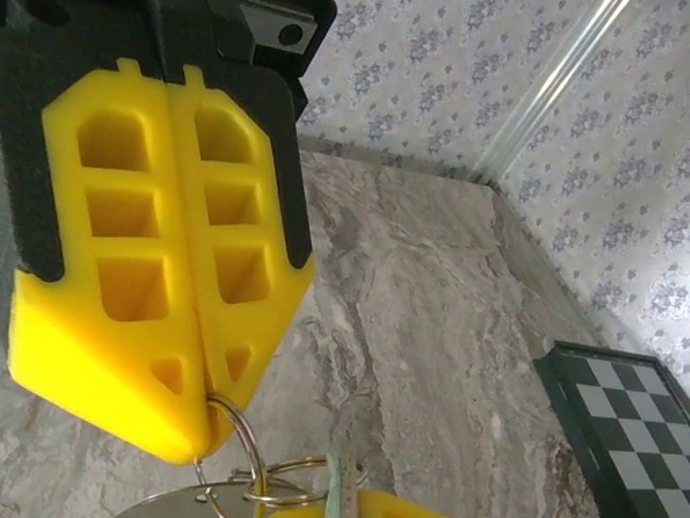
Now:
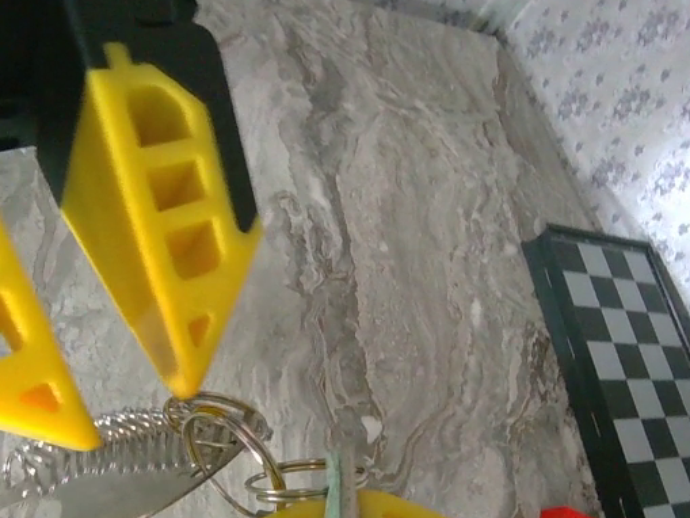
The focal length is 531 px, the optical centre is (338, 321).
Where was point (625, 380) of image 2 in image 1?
[654, 489]
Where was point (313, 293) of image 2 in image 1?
[340, 408]
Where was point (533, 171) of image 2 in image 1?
[536, 296]
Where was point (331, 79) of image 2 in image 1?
[348, 223]
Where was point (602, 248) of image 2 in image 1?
[611, 363]
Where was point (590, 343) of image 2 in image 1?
[612, 453]
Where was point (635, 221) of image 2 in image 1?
[639, 338]
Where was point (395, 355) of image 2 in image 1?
[421, 467]
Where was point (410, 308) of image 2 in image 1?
[432, 422]
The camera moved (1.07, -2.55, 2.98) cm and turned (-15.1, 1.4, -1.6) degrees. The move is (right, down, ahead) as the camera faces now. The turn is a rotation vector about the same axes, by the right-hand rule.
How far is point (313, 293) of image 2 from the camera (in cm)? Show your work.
Match in image 1: (340, 408)
Lens distortion: small
With the camera's turn undone = (340, 408) rotated by (15.1, -1.4, 1.6) degrees = (327, 267)
Parallax in y = 267 - 293 = -26 px
Pixels from centre = 267 - 321 = -54 px
Depth = (focal length · move down - pixels from centre · move ahead) / parallax = (531 · (-2.55) - (-54) · 2.98) / (-26) = (-1354.05 - (-160.92)) / (-26) = -1193.13 / (-26) = 45.9 cm
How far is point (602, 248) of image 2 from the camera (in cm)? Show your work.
Match in image 1: (611, 363)
Lens distortion: small
With the camera's turn undone = (611, 363) rotated by (15.1, -1.4, 1.6) degrees = (599, 230)
Parallax in y = 230 - 248 = -18 px
Pixels from centre = 230 - 321 = -91 px
Depth = (focal length · move down - pixels from centre · move ahead) / parallax = (531 · (-2.55) - (-91) · 2.98) / (-18) = (-1354.05 - (-271.18)) / (-18) = -1082.87 / (-18) = 60.2 cm
